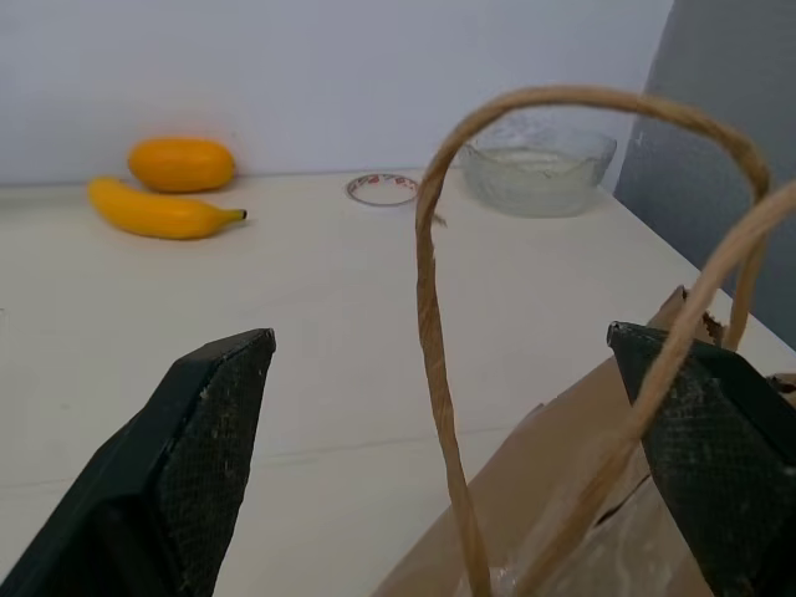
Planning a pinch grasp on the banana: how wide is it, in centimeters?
roughly 4.2 cm
